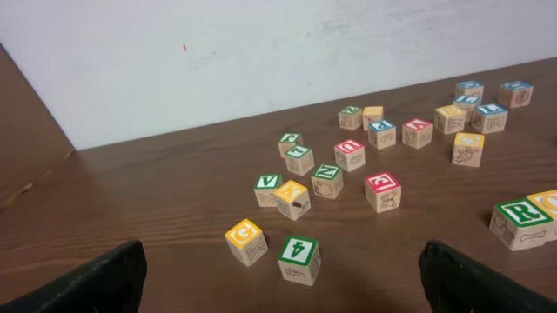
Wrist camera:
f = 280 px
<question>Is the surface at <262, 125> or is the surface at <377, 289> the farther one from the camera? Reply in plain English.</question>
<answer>The farther one is the surface at <262, 125>.</answer>
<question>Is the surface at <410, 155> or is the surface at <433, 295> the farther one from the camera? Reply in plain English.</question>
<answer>The farther one is the surface at <410, 155>.</answer>
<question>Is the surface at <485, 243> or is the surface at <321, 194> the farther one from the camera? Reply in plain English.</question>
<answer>The farther one is the surface at <321, 194>.</answer>
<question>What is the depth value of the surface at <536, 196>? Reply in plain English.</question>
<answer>Close to 25.3 cm.</answer>
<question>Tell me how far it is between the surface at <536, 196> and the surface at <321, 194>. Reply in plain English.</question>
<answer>Roughly 20.7 cm.</answer>
